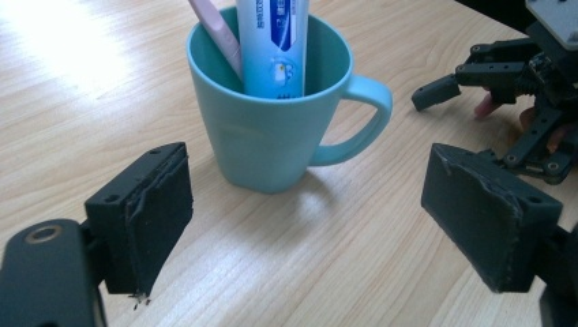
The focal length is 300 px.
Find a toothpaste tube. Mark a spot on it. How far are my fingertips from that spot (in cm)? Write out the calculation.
Where the fingertips would meet: pixel (314, 183), depth ≈ 11.4 cm
Toothpaste tube: pixel (271, 19), depth ≈ 15.1 cm
Ahead = object depth − fingertip depth = 15.1 − 11.4 = 3.7 cm
Right of the fingertips ≈ -1.8 cm
Down from the fingertips ≈ -8.1 cm
Straight-line distance = √(ahead² + right² + down²) = √(3.7² + (-1.8)² + (-8.1)²) = 9.1 cm
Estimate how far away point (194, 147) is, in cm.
23.5
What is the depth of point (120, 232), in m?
0.07
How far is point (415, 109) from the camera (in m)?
0.29
